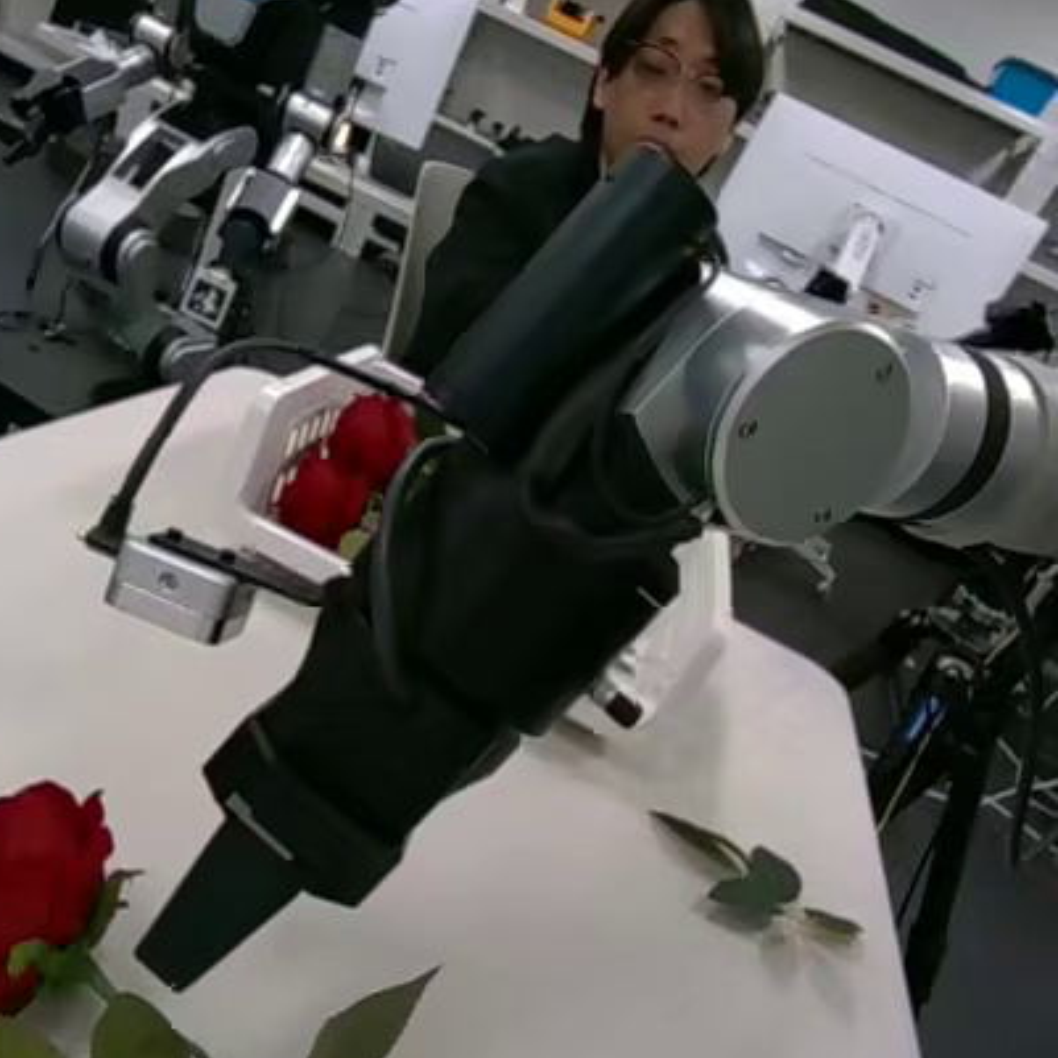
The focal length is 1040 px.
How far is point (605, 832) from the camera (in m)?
0.662
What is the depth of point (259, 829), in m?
0.311
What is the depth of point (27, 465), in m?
0.749
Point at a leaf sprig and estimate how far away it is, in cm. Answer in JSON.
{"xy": [761, 885], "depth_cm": 66.4}
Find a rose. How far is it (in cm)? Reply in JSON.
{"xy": [43, 861], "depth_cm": 36.8}
